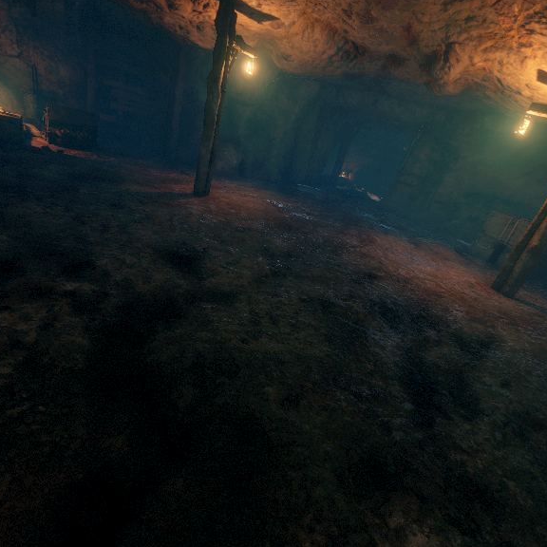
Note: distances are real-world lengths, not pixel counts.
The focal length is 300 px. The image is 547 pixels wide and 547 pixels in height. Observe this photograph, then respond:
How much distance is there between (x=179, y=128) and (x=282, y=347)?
14.4 metres

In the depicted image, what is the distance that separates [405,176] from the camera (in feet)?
52.4

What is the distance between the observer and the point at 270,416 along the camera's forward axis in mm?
2585

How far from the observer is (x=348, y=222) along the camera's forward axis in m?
11.2

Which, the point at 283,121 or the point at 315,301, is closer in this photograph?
the point at 315,301

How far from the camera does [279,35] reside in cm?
1010

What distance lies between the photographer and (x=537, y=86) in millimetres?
7473

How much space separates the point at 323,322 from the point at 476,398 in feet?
6.58

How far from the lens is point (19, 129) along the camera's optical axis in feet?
28.9

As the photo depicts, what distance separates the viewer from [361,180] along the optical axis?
2610 centimetres

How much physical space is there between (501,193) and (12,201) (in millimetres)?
18323

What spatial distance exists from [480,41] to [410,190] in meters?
9.19

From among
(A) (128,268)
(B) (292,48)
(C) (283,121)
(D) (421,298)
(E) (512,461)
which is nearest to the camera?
(E) (512,461)

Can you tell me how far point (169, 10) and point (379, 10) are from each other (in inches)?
226

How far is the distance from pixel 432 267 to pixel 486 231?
15.3 feet

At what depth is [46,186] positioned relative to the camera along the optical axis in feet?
21.4

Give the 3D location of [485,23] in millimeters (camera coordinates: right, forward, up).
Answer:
(4388, 6570, 5163)

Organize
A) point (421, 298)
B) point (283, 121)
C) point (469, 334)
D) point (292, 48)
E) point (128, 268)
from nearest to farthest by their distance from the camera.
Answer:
point (128, 268) → point (469, 334) → point (421, 298) → point (292, 48) → point (283, 121)

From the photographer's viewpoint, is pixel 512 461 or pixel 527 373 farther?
pixel 527 373

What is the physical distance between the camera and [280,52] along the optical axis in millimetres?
10986

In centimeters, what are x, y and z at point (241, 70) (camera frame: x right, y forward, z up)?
(-135, 1310, 853)

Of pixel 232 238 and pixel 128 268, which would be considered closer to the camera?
pixel 128 268

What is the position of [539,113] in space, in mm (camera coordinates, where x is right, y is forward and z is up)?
(5978, 7088, 3575)
